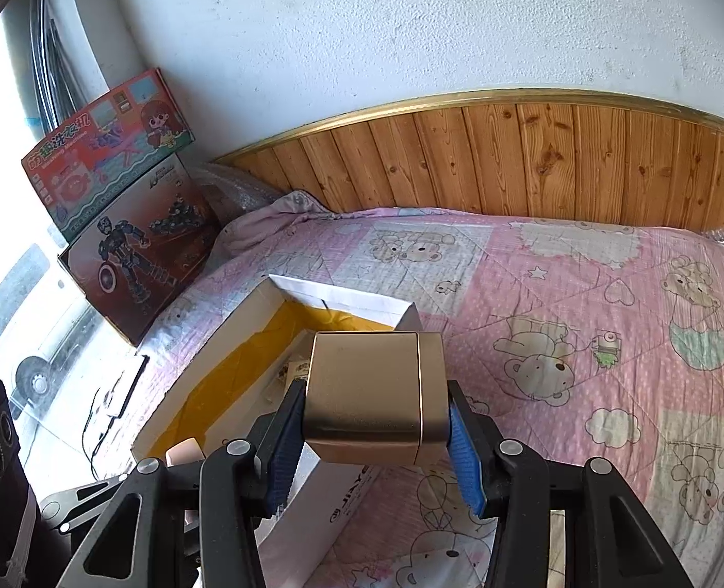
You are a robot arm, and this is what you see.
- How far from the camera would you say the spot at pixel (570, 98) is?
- 33.1 centimetres.
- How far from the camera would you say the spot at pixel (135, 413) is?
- 50.2 centimetres.
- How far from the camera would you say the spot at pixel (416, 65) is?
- 42.2 centimetres.
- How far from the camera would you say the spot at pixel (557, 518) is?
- 19.2 centimetres.
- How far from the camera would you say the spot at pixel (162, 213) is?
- 73.0 centimetres.
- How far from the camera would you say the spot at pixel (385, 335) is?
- 12.3 centimetres.
